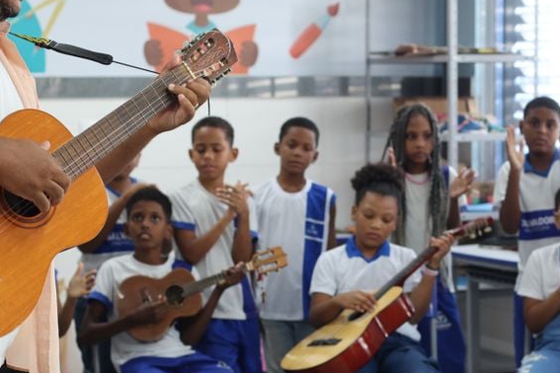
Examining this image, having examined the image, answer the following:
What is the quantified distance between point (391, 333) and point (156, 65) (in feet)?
7.33

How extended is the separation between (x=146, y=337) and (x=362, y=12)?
2.81 metres

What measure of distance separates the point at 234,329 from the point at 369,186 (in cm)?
67

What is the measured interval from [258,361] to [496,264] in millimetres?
1397

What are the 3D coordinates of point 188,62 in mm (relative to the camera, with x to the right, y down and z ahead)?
(-159, -215, 2281)

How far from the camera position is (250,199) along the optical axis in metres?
4.58

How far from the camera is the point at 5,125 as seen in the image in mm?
2022

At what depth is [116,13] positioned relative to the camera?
5811mm

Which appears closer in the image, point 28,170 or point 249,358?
point 28,170

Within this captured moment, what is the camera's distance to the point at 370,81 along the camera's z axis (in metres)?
6.42

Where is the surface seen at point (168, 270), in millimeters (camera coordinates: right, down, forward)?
(-364, 276, 4249)

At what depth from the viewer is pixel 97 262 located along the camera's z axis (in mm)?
4533

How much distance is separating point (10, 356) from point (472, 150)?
439cm

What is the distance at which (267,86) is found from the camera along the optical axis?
20.3 feet

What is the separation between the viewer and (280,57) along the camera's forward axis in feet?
20.5

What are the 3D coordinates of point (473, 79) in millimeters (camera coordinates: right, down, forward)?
(967, -535, 6493)

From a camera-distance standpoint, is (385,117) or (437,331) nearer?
(437,331)

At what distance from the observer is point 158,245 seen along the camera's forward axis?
166 inches

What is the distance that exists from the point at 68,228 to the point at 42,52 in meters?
3.71

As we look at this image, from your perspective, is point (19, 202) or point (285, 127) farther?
point (285, 127)

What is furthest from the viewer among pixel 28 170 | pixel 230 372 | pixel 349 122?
pixel 349 122

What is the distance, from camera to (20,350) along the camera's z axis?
2.10 metres

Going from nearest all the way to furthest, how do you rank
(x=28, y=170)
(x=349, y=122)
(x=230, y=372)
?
(x=28, y=170) → (x=230, y=372) → (x=349, y=122)
